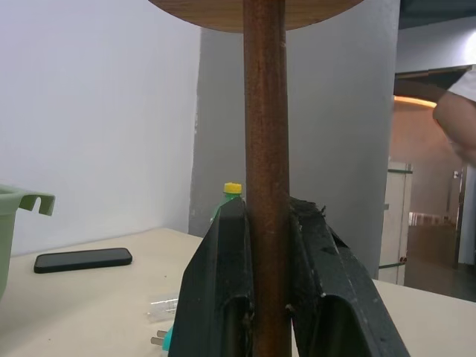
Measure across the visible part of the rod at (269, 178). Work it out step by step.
True span ≈ 1.1 cm
Edge pixels: (246, 178), (289, 178)
Span in pixels = 289 − 246 = 43 px
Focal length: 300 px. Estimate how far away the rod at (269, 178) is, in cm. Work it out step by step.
Distance from the camera = focal length × true span / span in pixels = 300 × 1.1 / 43 = 7.7 cm
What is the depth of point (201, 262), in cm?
6.5
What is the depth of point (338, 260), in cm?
6.2
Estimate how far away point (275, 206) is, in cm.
7.5
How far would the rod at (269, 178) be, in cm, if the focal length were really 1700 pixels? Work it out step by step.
Distance from the camera = focal length × true span / span in pixels = 1700 × 1.1 / 43 = 43.5 cm
